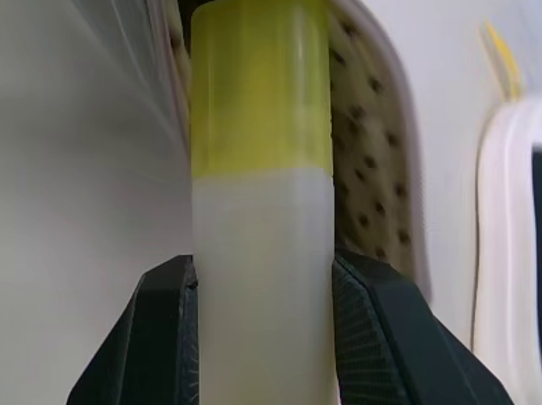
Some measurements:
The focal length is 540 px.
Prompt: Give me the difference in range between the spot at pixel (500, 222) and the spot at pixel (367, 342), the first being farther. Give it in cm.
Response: 29.2 centimeters

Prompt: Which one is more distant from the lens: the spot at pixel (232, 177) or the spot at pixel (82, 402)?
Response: the spot at pixel (232, 177)

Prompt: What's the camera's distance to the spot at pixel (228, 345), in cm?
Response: 8.8 centimeters

